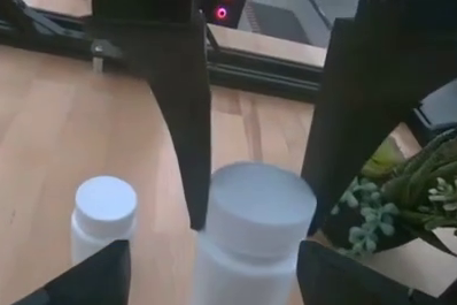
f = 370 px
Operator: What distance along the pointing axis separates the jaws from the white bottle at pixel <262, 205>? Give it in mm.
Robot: about 17 mm
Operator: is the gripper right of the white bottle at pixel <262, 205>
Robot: no
